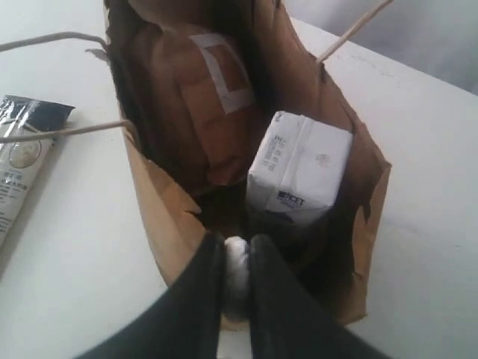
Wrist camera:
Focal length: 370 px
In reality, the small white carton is 43 mm wide.
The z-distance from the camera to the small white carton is 182 mm.
